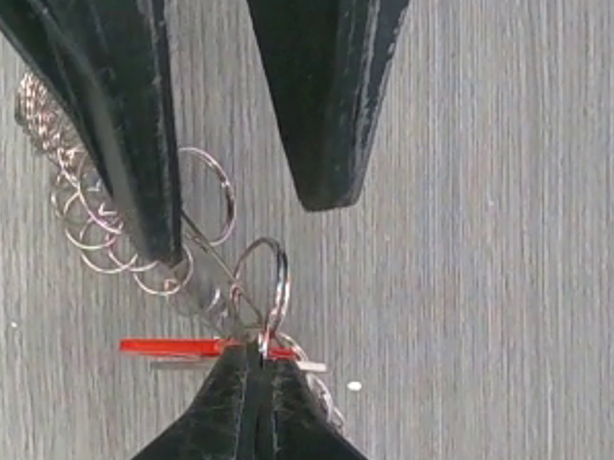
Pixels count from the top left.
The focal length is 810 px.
What depth does the camera see the spot at [165, 329] at (inches)? -> 11.8in.
distance from camera to the spot at [325, 97] (inches)? -> 5.4in.
I want to know how far the spot at [590, 411] is from the camera. Give it in inches. -> 14.1in.
Quick check: how far is the spot at [198, 138] from the spot at [395, 350] (inches)? -> 4.6in.
what depth is the spot at [397, 136] at
Give it in inches. -> 13.0in.
Is the distance from the camera to the spot at [395, 350] smaller than the distance from the camera to the spot at [290, 385]? Reply YES or NO. -> NO.
